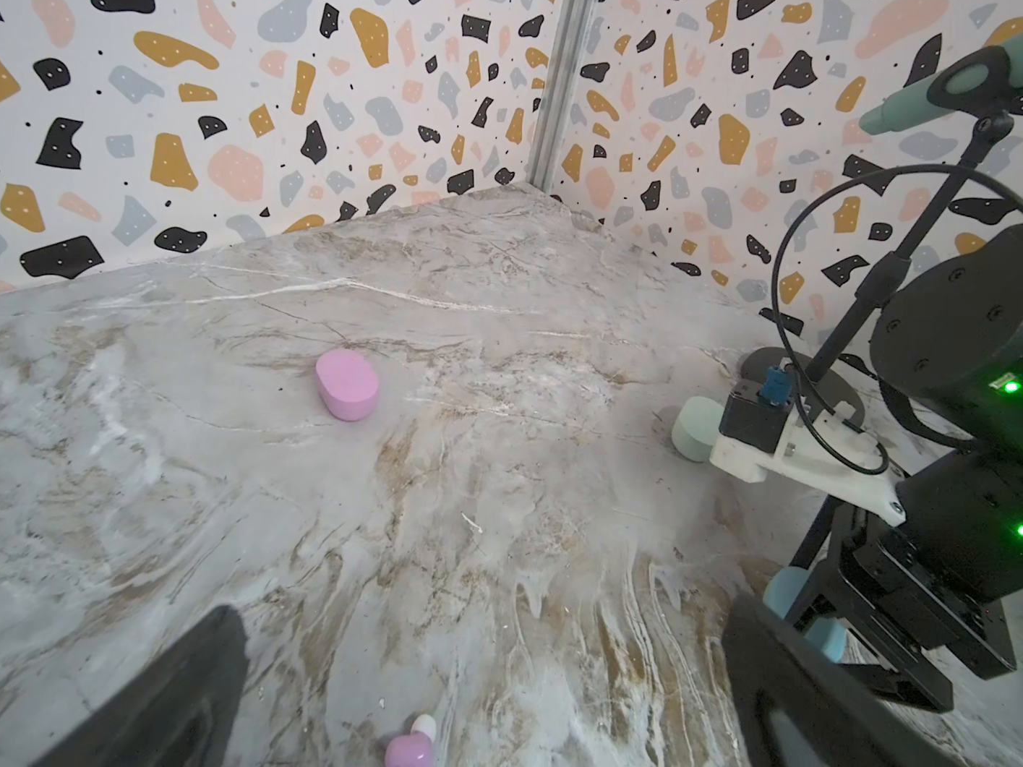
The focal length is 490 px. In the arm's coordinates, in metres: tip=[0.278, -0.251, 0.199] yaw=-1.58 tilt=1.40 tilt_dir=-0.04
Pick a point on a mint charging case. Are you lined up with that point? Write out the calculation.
Mint charging case: pixel (694, 429)
Going straight down, the gripper lands: below the picture
Offset right in the picture: about 0.207 m
Offset up in the picture: about 0.239 m
Picture right, in the arm's axes = (cos(yaw), sin(yaw)) = (cos(-1.58), sin(-1.58)) = (-0.009, -1.000)
Picture up, in the arm's axes = (-sin(yaw), cos(yaw)) = (1.000, -0.009)
Move = offset right * picture right + offset up * picture up = 0.207 * (-0.009, -1.000) + 0.239 * (1.000, -0.009) = (0.237, -0.209) m
Goal = tip + move = (0.278, -0.251) + (0.237, -0.209) = (0.515, -0.460) m
Distance to move = sqrt(0.237^2 + (-0.209)^2) = 0.316 m
Lined up (within 0.02 m)? 0.316 >= 0.02, so no
